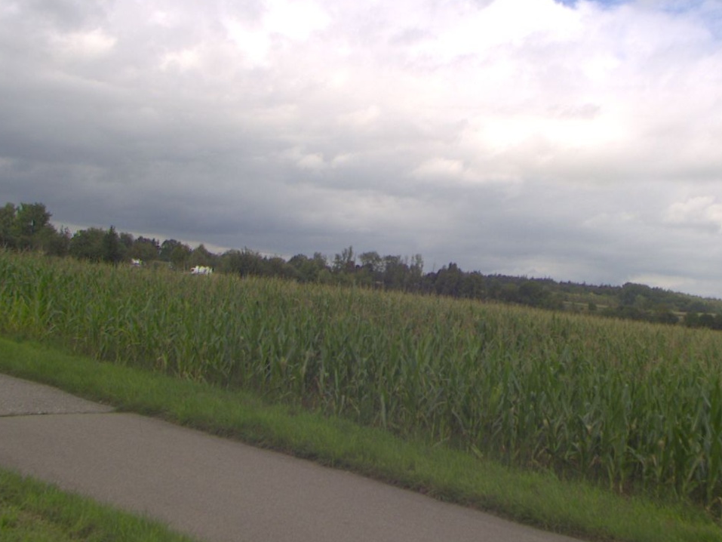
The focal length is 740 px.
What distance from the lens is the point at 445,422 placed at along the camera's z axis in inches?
372

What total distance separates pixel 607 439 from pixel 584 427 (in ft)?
0.93

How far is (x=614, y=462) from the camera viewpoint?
857 cm

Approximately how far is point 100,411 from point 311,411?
9.47ft

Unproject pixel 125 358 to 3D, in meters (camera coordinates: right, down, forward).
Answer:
(-4.28, 1.55, 13.75)

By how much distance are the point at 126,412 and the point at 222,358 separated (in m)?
2.27

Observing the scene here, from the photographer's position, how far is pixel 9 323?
1604 cm

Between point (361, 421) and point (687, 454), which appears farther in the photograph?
point (361, 421)

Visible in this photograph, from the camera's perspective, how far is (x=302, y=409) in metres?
10.4

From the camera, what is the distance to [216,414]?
9.42 meters

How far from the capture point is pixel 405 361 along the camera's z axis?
11425 millimetres

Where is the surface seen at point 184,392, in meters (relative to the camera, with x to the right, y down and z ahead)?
(-2.45, 1.64, 10.42)

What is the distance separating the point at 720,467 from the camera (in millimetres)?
7577

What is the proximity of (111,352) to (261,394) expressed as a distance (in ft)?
13.5

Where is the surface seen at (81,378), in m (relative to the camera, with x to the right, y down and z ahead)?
(-4.05, 1.51, 10.97)

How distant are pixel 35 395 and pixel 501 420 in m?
6.43

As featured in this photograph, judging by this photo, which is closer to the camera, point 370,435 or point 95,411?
point 370,435

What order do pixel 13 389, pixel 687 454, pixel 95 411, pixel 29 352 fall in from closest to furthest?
pixel 687 454 < pixel 95 411 < pixel 13 389 < pixel 29 352

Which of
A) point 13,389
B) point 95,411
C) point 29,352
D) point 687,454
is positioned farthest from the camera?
point 29,352

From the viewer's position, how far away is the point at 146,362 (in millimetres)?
13653

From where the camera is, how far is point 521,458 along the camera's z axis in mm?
9214

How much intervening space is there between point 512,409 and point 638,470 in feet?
6.38

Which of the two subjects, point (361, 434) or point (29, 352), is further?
point (29, 352)
